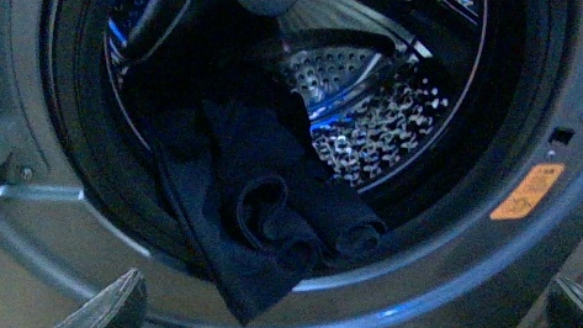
From the wrist camera, does the washing machine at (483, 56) show up left or right of the gripper? -> right
I need the approach-axis distance from the fingertips to the washing machine. Give it in millimeters. Just the number. -> 346
